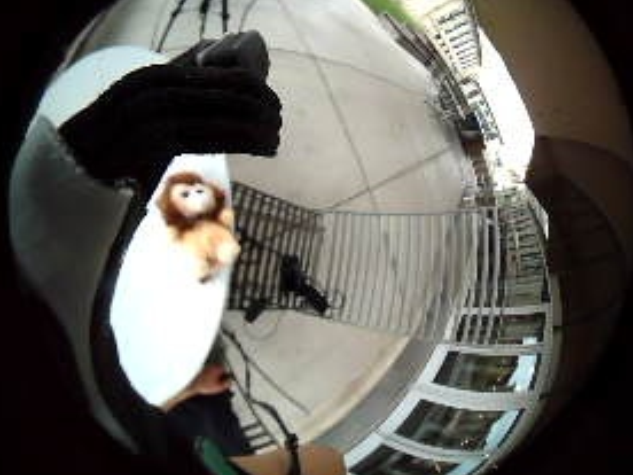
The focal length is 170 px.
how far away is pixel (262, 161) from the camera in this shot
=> 107 cm
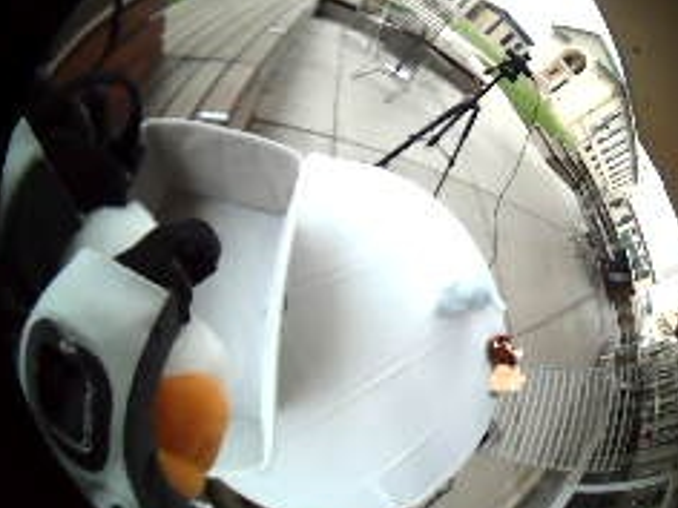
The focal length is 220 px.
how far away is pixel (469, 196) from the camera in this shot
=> 184 cm
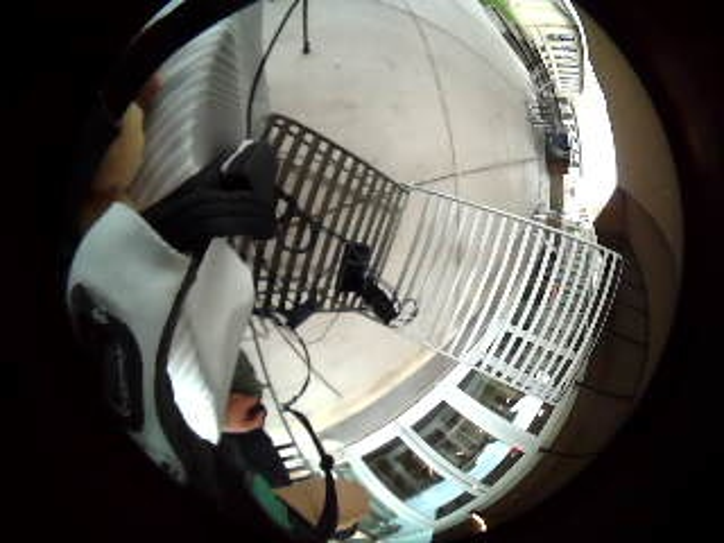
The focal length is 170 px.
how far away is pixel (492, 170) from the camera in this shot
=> 132 cm
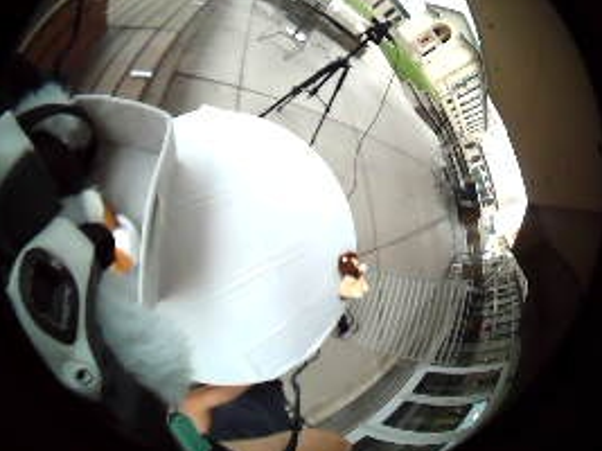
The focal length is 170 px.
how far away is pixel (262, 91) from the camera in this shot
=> 134 cm
